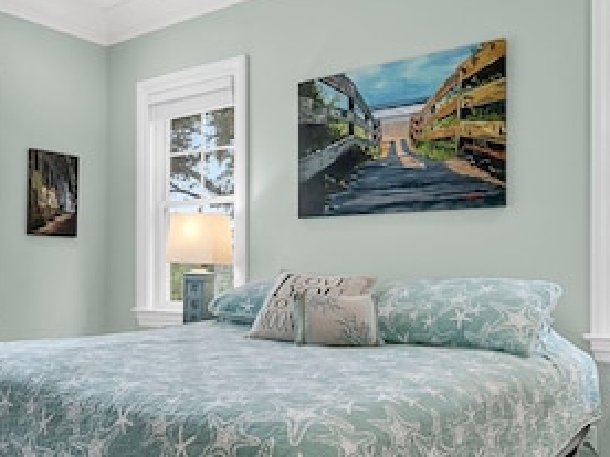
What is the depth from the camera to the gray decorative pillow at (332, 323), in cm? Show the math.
Edge pixels: (297, 320), (377, 321)
Actual size across the line of sight: about 33.3 cm
Apparent size = sqrt((377 - 297)^2 + (321 - 320)^2) = 80 px
Focal length: about 690 px
Distance from the camera = focal length * actual size / apparent size = 690 * 33.3 / 80 = 287.2 cm
